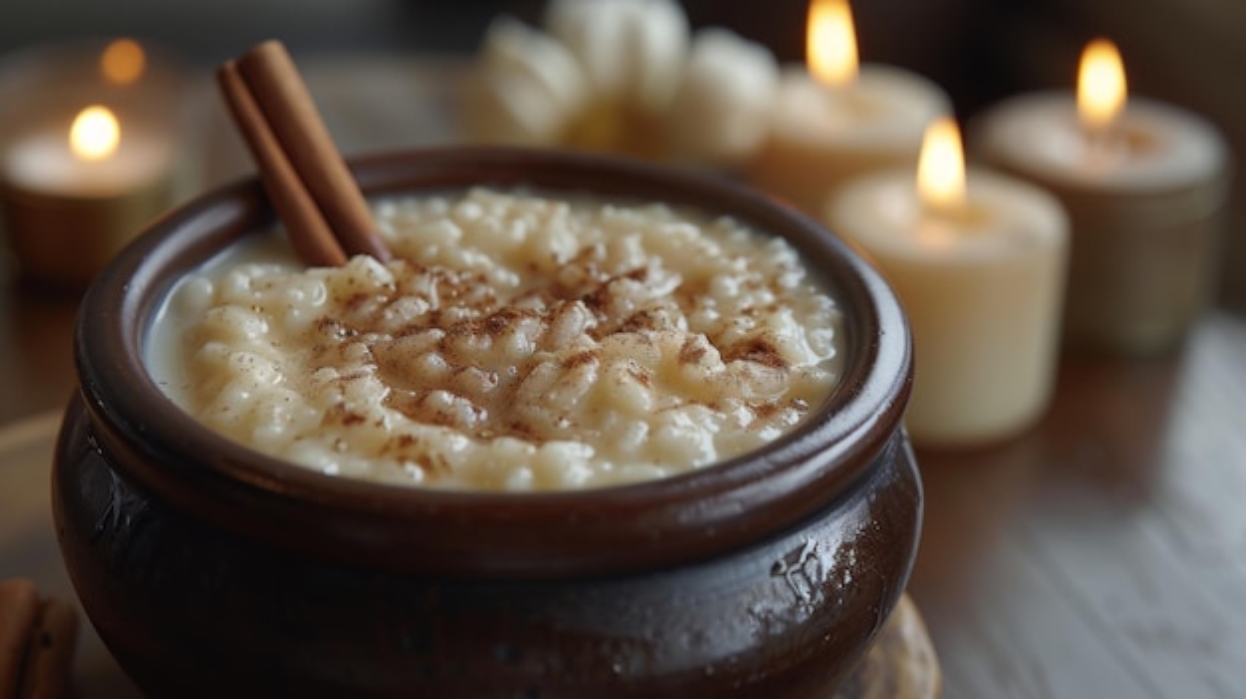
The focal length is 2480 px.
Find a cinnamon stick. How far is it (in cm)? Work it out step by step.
Location: (299, 158)
Edge pixels: (243, 54), (349, 255)
Size in pixels = √((349 - 243)² + (255 - 54)²) = 227 px
Actual size ≈ 3.9 cm
Distance from the camera = focal length × actual size / size in pixels = 2480 × 3.9 / 227 = 42.6 cm
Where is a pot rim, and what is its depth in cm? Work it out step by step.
Location: (486, 518)
Edge pixels: (80, 387), (898, 411)
Size in pixels = √((898 - 80)² + (411 - 387)²) = 818 px
Actual size ≈ 11.6 cm
Distance from the camera = focal length × actual size / size in pixels = 2480 × 11.6 / 818 = 35.2 cm
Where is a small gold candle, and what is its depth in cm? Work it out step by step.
Location: (1119, 202)
Edge pixels: (1083, 54), (1175, 345)
Size in pixels = √((1175 - 1083)² + (345 - 54)²) = 305 px
Actual size ≈ 6.6 cm
Distance from the camera = focal length × actual size / size in pixels = 2480 × 6.6 / 305 = 53.7 cm
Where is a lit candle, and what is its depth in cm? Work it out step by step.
Location: (964, 287)
Edge pixels: (928, 132), (1008, 435)
Size in pixels = √((1008 - 928)² + (435 - 132)²) = 313 px
Actual size ≈ 6.3 cm
Distance from the camera = focal length × actual size / size in pixels = 2480 × 6.3 / 313 = 49.9 cm
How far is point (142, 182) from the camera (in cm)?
53.2
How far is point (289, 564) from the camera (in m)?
0.347
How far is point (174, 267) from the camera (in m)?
0.401
